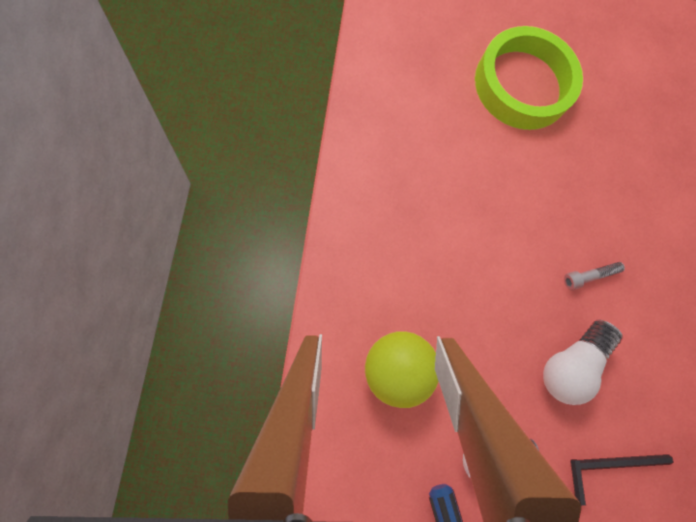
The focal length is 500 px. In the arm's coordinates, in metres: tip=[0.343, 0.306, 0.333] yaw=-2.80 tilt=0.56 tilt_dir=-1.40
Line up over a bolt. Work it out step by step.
Bolt: at (593, 275)
Going straight down, the gripper lands at: (326, 373)
Error right in the image ≈ 0.228 m
Error up in the image ≈ 0.087 m
Image right, in the arm's axes = (cos(yaw), sin(yaw)) = (cos(-2.80), sin(-2.80)) = (-0.942, -0.335)
Image up, in the arm's axes = (-sin(yaw), cos(yaw)) = (0.335, -0.942)
Move = error right × image right + error up × image up = 0.228 × (-0.942, -0.335) + 0.087 × (0.335, -0.942) = (-0.186, -0.158) m
Goal = tip + move = (0.343, 0.306) + (-0.186, -0.158) = (0.157, 0.148) m
Length of the move = √((-0.186)² + (-0.158)²) = 0.244 m
Lined up already (within 0.02 m)? 0.244 ≥ 0.02, so no
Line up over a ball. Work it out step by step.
Ball: at (401, 369)
Going straight down, the gripper lands at: (326, 373)
Error right in the image ≈ 0.050 m
Error up in the image ≈ 0.002 m
Image right, in the arm's axes = (cos(yaw), sin(yaw)) = (cos(-2.80), sin(-2.80)) = (-0.942, -0.335)
Image up, in the arm's axes = (-sin(yaw), cos(yaw)) = (0.335, -0.942)
Move = error right × image right + error up × image up = 0.050 × (-0.942, -0.335) + 0.002 × (0.335, -0.942) = (-0.046, -0.019) m
Goal = tip + move = (0.343, 0.306) + (-0.046, -0.019) = (0.297, 0.287) m
Length of the move = √((-0.046)² + (-0.019)²) = 0.050 m
Lined up already (within 0.02 m)? 0.050 ≥ 0.02, so no
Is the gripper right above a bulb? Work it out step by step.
Bulb: at (582, 364)
Going straight down, the gripper lands at: (326, 373)
Error right in the image ≈ 0.194 m
Error up in the image ≈ 0.008 m
Image right, in the arm's axes = (cos(yaw), sin(yaw)) = (cos(-2.80), sin(-2.80)) = (-0.942, -0.335)
Image up, in the arm's axes = (-sin(yaw), cos(yaw)) = (0.335, -0.942)
Move = error right × image right + error up × image up = 0.194 × (-0.942, -0.335) + 0.008 × (0.335, -0.942) = (-0.180, -0.073) m
Goal = tip + move = (0.343, 0.306) + (-0.180, -0.073) = (0.163, 0.233) m
Length of the move = √((-0.180)² + (-0.073)²) = 0.194 m
Lined up (within 0.02 m)? 0.194 ≥ 0.02, so no
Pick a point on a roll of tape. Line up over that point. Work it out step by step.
Roll of tape: at (541, 50)
Going straight down, the gripper lands at: (326, 373)
Error right in the image ≈ 0.203 m
Error up in the image ≈ 0.312 m
Image right, in the arm's axes = (cos(yaw), sin(yaw)) = (cos(-2.80), sin(-2.80)) = (-0.942, -0.335)
Image up, in the arm's axes = (-sin(yaw), cos(yaw)) = (0.335, -0.942)
Move = error right × image right + error up × image up = 0.203 × (-0.942, -0.335) + 0.312 × (0.335, -0.942) = (-0.087, -0.362) m
Goal = tip + move = (0.343, 0.306) + (-0.087, -0.362) = (0.256, -0.056) m
Length of the move = √((-0.087)² + (-0.362)²) = 0.372 m
Lined up already (within 0.02 m)? 0.372 ≥ 0.02, so no
